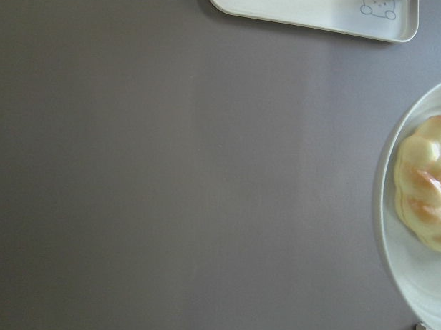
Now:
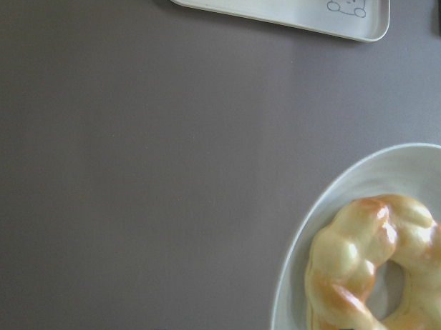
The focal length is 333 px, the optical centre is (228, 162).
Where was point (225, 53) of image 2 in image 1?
[267, 57]
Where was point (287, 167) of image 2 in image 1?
[326, 165]
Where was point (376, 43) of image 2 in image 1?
[406, 43]
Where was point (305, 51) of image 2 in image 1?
[340, 53]
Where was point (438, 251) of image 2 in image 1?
out of view
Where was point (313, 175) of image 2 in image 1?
[350, 171]
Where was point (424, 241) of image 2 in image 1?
out of view
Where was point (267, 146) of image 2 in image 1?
[307, 145]
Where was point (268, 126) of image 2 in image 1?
[308, 126]
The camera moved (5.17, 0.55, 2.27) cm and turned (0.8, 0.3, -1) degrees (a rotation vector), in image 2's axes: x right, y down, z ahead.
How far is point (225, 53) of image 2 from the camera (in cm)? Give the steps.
Match in image 1: (267, 57)
Lens distortion: small
With the camera's turn undone = (267, 57) rotated by (-0.8, -0.3, 1) degrees = (267, 63)
Disparity in x = 267 - 225 = 42 px
Pixels from centre = 267 - 228 = 39 px
Depth = (focal length * move right - pixels from centre * move ahead) / disparity = (333 * 5.17 - 39 * 2.27) / 42 = (1721.61 - 88.53) / 42 = 1633.08 / 42 = 38.9 cm
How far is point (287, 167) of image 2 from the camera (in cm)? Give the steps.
Match in image 1: (326, 165)
Lens distortion: small
With the camera's turn undone = (326, 165) rotated by (-0.8, -0.3, 1) degrees = (324, 171)
Disparity in x = 324 - 287 = 37 px
Pixels from centre = 324 - 228 = 96 px
Depth = (focal length * move right - pixels from centre * move ahead) / disparity = (333 * 5.17 - 96 * 2.27) / 37 = (1721.61 - 217.92) / 37 = 1503.69 / 37 = 40.6 cm
